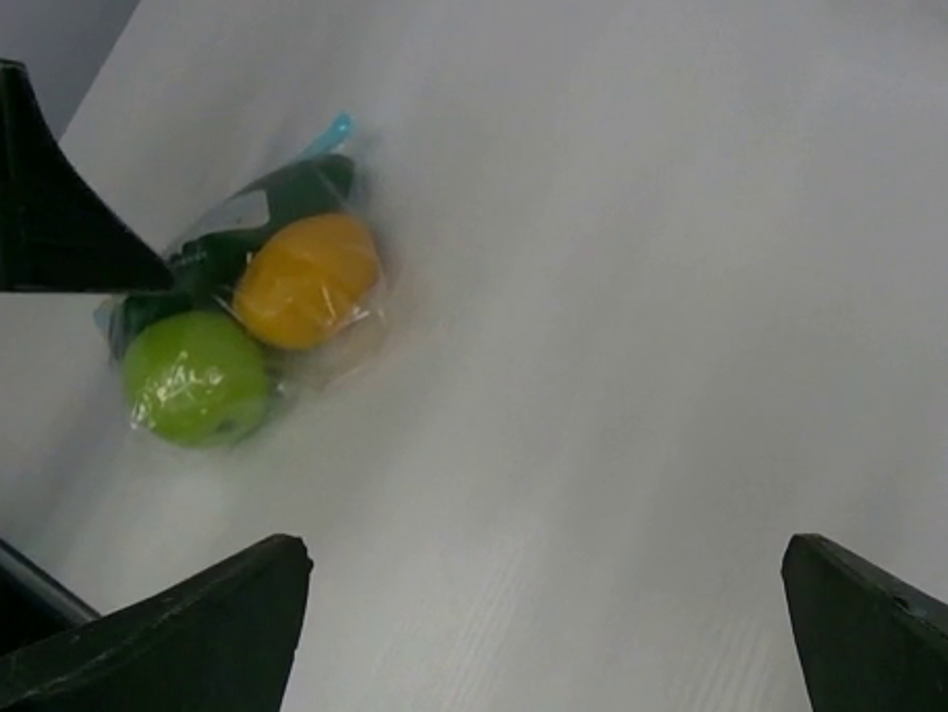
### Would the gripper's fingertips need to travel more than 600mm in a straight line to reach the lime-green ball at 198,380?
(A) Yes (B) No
B

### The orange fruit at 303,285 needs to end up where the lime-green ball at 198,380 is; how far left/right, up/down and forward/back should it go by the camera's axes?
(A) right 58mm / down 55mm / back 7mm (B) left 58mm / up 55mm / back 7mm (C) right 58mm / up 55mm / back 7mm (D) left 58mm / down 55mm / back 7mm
D

